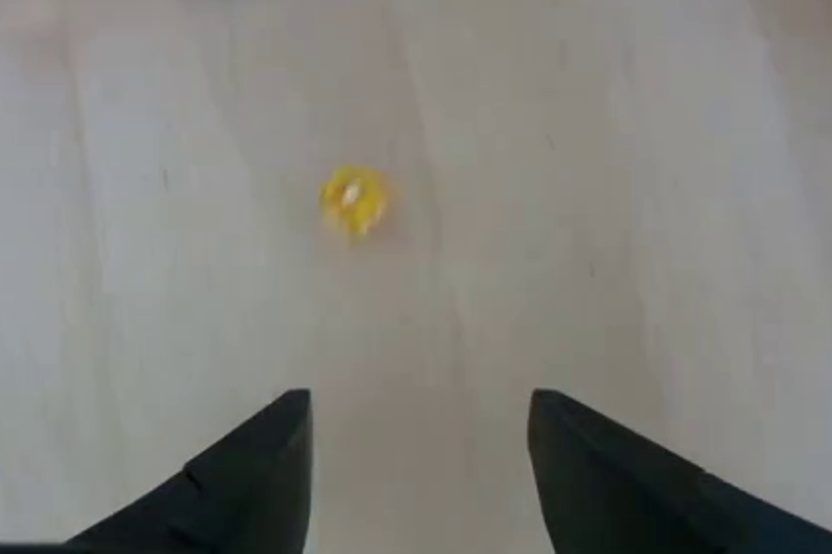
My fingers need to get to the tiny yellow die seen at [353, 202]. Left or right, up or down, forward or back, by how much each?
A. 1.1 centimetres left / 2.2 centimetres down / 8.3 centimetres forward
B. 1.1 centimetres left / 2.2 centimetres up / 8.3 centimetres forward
B
